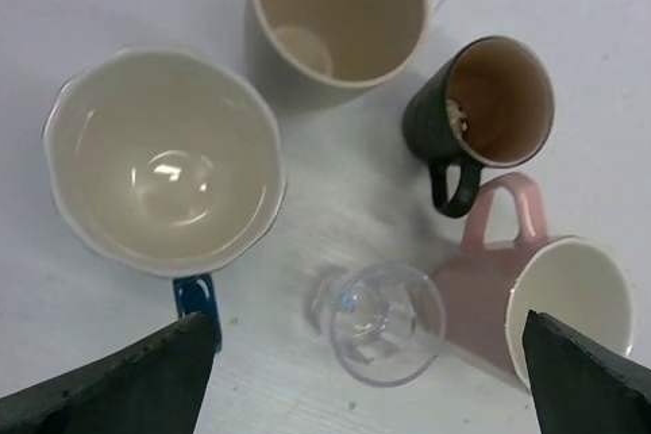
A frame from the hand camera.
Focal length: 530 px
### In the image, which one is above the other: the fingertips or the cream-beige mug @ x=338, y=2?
The cream-beige mug @ x=338, y=2

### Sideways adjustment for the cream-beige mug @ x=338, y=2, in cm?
Left 2.0 cm

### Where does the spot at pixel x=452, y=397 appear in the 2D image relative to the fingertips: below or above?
Below

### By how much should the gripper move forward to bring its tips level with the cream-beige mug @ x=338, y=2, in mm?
207 mm

